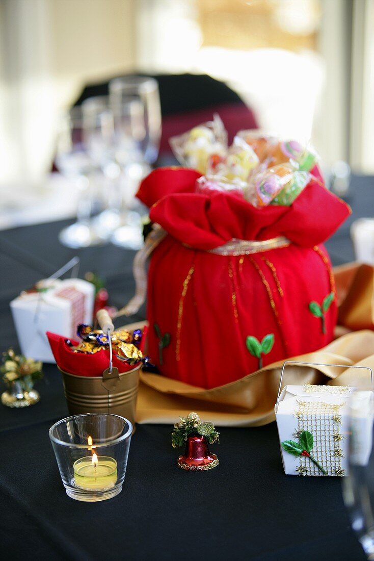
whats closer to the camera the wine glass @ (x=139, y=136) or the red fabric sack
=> From the camera's viewpoint, the closer of the wine glass @ (x=139, y=136) and the red fabric sack is the red fabric sack.
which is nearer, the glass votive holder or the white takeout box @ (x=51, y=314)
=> Between the glass votive holder and the white takeout box @ (x=51, y=314), the one closer to the camera is the glass votive holder.
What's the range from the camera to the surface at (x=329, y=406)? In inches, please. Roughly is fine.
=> The camera is separated from the surface at (x=329, y=406) by 35 in.
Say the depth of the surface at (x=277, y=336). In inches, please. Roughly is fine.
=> Relative to the camera, the surface at (x=277, y=336) sits at a depth of 40 in.
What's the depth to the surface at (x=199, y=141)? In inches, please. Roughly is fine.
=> The surface at (x=199, y=141) lies at roughly 43 in from the camera.
